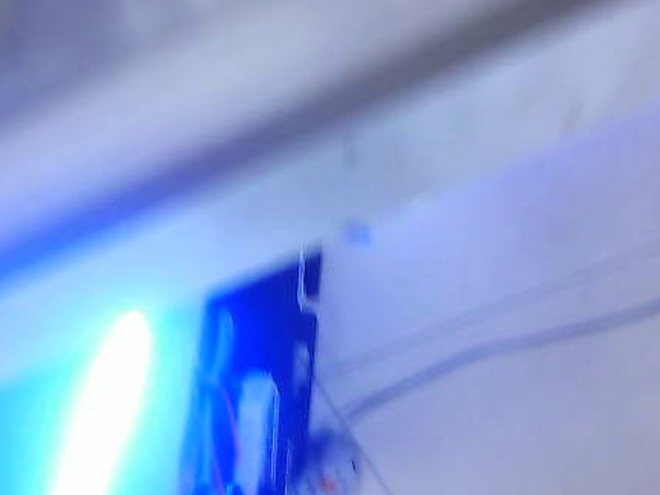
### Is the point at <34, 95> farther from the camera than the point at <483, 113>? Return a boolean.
true

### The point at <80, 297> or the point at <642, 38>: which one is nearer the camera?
the point at <642, 38>

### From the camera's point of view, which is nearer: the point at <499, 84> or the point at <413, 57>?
the point at <499, 84>

